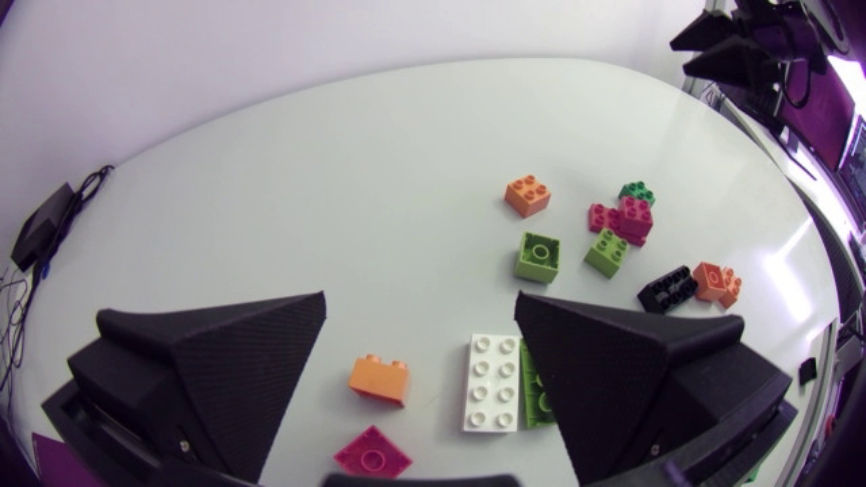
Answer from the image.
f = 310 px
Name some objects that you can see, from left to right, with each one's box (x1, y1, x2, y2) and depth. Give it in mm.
1. magenta toy brick: [334, 426, 413, 479]; 134 mm
2. orange toy brick: [348, 354, 409, 407]; 154 mm
3. white toy brick: [463, 334, 520, 433]; 159 mm
4. orange toy brick: [505, 175, 551, 218]; 264 mm
5. green toy brick: [514, 231, 559, 283]; 220 mm
6. green toy brick: [520, 340, 556, 429]; 151 mm
7. green toy brick: [585, 229, 628, 279]; 222 mm
8. magenta toy brick: [587, 203, 618, 233]; 259 mm
9. green toy brick: [617, 181, 655, 207]; 276 mm
10. magenta toy brick: [618, 196, 654, 237]; 232 mm
11. black toy brick: [637, 265, 697, 314]; 189 mm

